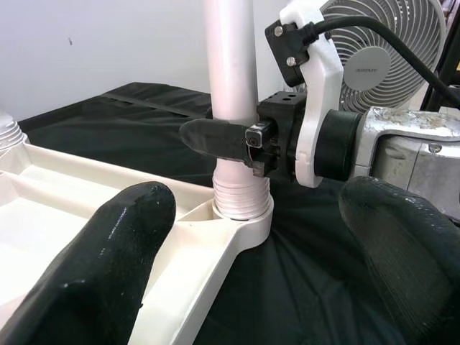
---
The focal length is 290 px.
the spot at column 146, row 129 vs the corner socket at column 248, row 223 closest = corner socket at column 248, row 223
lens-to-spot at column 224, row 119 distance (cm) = 21.6
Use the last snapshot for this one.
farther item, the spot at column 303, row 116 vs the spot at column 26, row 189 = spot at column 26, row 189
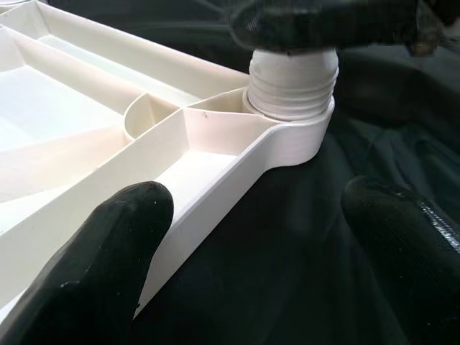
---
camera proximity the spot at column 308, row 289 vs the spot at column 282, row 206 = spot at column 308, row 289
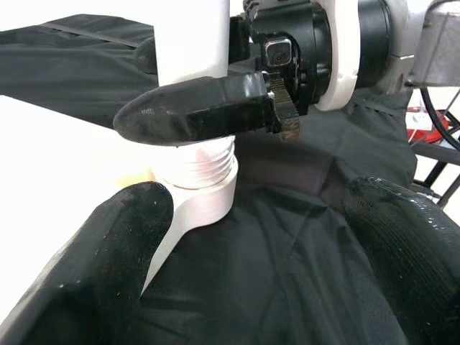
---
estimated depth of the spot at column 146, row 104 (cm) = 10.8
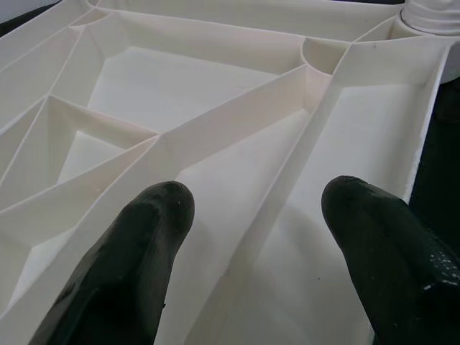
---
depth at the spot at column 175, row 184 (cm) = 9.4
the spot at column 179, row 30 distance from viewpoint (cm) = 22.3
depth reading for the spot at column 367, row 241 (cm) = 7.3
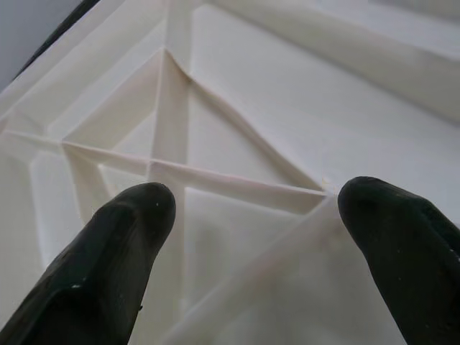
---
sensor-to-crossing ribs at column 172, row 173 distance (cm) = 15.7
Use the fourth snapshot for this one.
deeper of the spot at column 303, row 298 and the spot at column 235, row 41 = spot at column 235, row 41
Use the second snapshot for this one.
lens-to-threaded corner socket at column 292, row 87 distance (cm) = 15.2
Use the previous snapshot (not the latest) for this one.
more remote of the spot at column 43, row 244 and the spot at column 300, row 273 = spot at column 43, row 244
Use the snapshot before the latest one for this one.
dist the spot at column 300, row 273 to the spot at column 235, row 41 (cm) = 16.3
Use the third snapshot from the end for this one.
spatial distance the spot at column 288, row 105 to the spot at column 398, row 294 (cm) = 7.3
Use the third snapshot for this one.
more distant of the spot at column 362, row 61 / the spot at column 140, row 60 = spot at column 140, row 60
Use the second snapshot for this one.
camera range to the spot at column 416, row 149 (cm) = 20.2
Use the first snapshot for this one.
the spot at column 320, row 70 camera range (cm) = 16.5
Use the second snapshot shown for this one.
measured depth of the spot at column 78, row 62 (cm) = 22.0
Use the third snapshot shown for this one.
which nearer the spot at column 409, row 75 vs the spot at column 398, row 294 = spot at column 398, row 294
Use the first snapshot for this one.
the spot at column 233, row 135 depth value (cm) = 19.7
